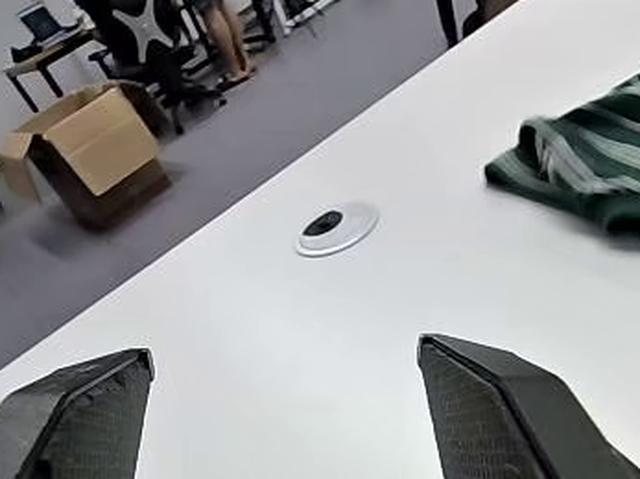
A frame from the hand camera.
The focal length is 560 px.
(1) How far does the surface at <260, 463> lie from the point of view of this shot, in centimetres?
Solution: The surface at <260, 463> sits about 25.5 centimetres away.
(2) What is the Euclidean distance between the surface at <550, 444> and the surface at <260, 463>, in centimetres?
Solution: Estimated: 21.6 centimetres.
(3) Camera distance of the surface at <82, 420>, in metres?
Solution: The depth is 0.069 metres.
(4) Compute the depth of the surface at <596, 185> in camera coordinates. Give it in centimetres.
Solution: Estimated at 33.5 centimetres.
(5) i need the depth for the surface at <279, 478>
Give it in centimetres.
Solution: It's roughly 24.4 centimetres from the lens.
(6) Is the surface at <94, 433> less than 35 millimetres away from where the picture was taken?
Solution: no
